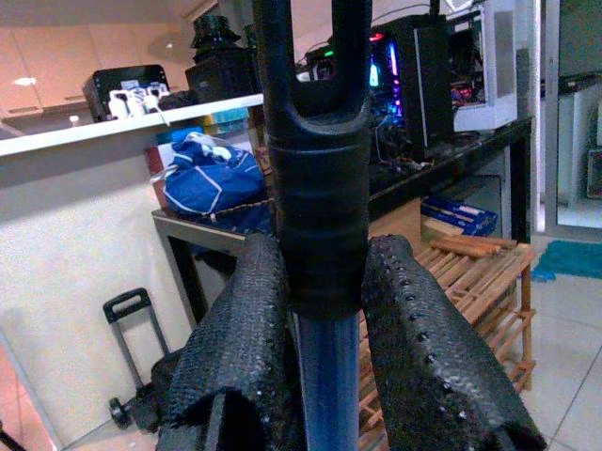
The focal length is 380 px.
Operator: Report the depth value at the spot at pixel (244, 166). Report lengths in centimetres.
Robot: Roughly 112.9 cm.
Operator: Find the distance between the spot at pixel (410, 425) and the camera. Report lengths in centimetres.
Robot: Roughly 6.2 cm.
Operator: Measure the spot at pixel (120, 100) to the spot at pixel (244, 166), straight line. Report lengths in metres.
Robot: Roughly 0.664 m.
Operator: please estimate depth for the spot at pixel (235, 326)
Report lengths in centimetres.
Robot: Roughly 6.3 cm.
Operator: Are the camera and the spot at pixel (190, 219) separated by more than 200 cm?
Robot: Nope.
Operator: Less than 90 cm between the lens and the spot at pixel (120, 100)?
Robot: Nope.
